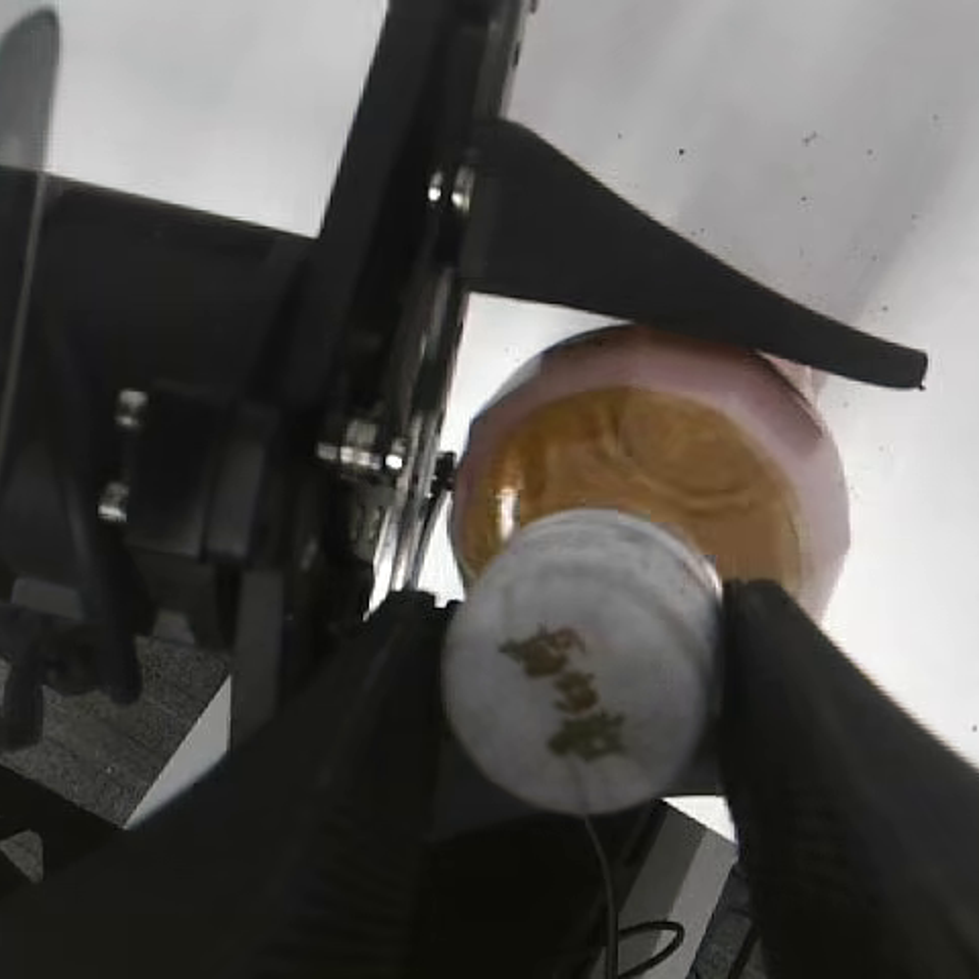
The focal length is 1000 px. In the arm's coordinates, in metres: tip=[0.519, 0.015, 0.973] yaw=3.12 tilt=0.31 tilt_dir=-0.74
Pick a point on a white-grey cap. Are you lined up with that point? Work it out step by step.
White-grey cap: pixel (582, 657)
Spot straight below the gripper: (580, 661)
Gap right in the image ≈ 0.005 m
Gap up in the image ≈ 0.009 m
Image right, in the arm's axes = (cos(yaw), sin(yaw)) = (cos(3.12), sin(3.12)) = (-1.000, 0.022)
Image up, in the arm's axes = (-sin(yaw), cos(yaw)) = (-0.022, -1.000)
Move = gap right × image right + gap up × image up = 0.005 × (-1.000, 0.022) + 0.009 × (-0.022, -1.000) = (-0.005, -0.009) m
New position = tip + move = (0.519, 0.015) + (-0.005, -0.009) = (0.514, 0.006) m
Length of the move = √((-0.005)² + (-0.009)²) = 0.010 m
Lined up (within 0.02 m)? 0.010 < 0.02, so yes
